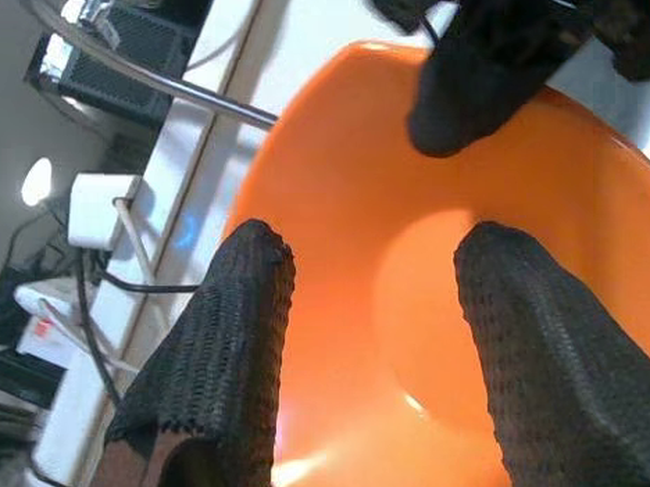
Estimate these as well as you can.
Question: does the surface at x=40, y=483 sit closer to the lens than the surface at x=493, y=239 does
Yes or no?
Answer: no

Question: Tell me how far into the scene the surface at x=278, y=149 sits, measured from the camera. [centimeters] Tell me briefly.
Answer: Roughly 23.0 cm.

Question: Distance from camera: which is greater, the surface at x=157, y=36 or the surface at x=117, y=329? Tell me briefly.
Answer: The surface at x=157, y=36 lies farther out.

Question: Does the camera see the surface at x=150, y=335 at a greater distance than the surface at x=415, y=318? Yes or no?
Answer: yes

Question: I need the actual distance from the surface at x=278, y=149 to the surface at x=493, y=239, not the on-screen one. [centimeters] Tell me briefly.
Answer: Best guess: 15.1 cm.

Question: Please give distance of the surface at x=157, y=36 from the surface at x=117, y=329. [centimeters] Tell me briefly.
Answer: The distance is about 30.4 cm.

